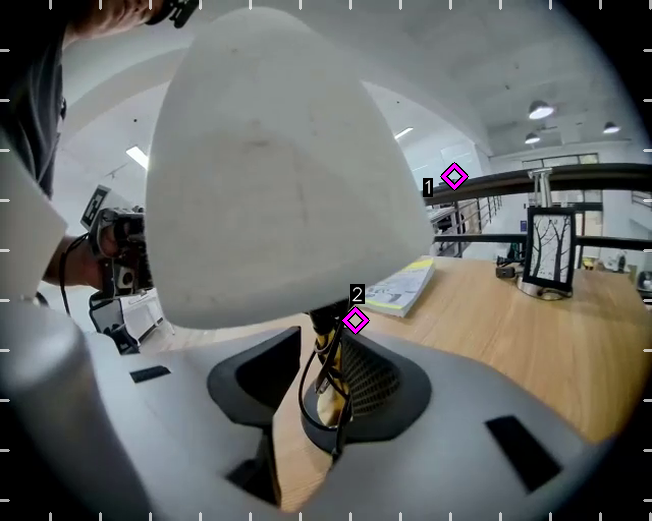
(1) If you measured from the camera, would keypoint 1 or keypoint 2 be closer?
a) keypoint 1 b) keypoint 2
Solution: b)
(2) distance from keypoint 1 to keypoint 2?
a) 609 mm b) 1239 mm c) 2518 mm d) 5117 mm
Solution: d)
